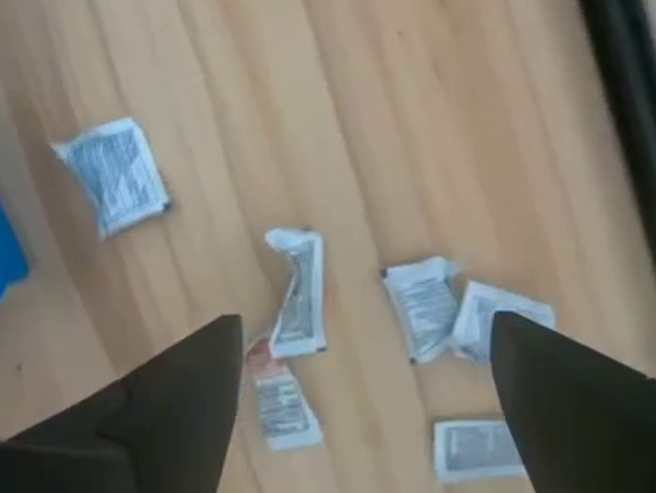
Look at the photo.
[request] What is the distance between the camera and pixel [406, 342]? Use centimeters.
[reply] 25.3 centimetres
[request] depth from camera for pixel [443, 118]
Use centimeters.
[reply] 25.3 centimetres
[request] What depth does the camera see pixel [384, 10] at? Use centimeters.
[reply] 25.0 centimetres
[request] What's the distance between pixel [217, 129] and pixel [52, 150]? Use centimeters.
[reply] 7.7 centimetres
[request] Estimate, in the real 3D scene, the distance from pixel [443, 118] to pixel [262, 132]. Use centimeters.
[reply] 8.8 centimetres
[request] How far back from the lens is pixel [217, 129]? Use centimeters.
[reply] 24.5 centimetres
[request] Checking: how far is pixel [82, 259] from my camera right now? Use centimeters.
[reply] 24.2 centimetres
